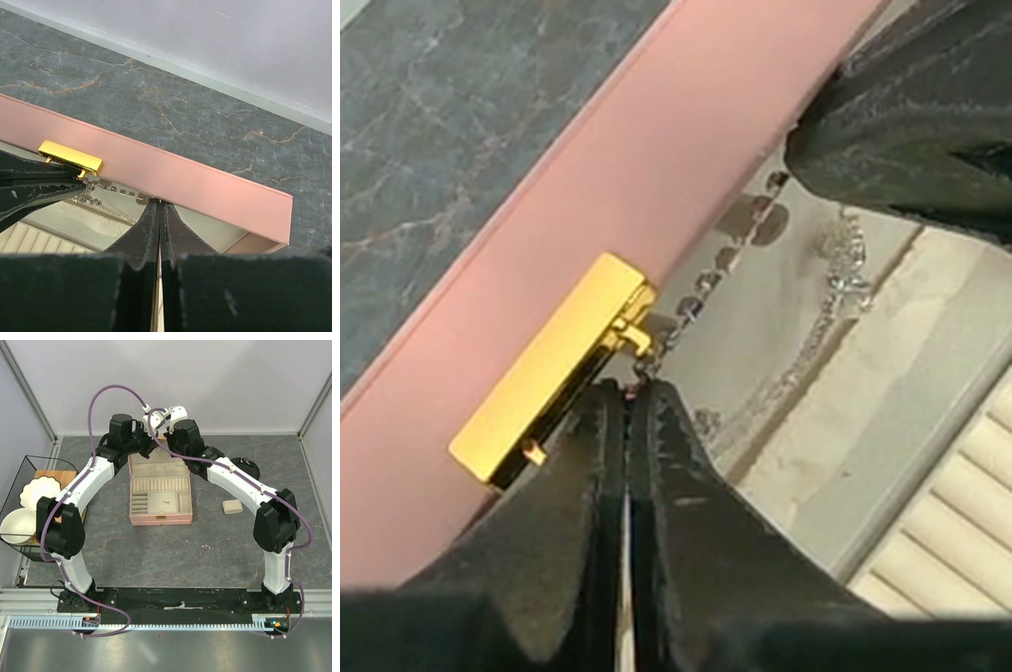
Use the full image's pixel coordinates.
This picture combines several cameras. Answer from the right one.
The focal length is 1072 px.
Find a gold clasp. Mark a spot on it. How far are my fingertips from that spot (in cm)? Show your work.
Where the fingertips would meet: pixel (630, 406), depth ≈ 14.9 cm
Gold clasp: pixel (551, 371), depth ≈ 13.1 cm
Forward = object depth − fingertip depth = 13.1 − 14.9 = -1.8 cm
Right of the fingertips ≈ -0.9 cm
Down from the fingertips ≈ -0.7 cm
Straight-line distance = √(forward² + right² + down²) = √((-1.8)² + (-0.9)² + (-0.7)²) = 2.1 cm
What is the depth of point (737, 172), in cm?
14.0
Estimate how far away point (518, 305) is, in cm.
14.1
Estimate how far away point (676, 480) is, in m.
0.104
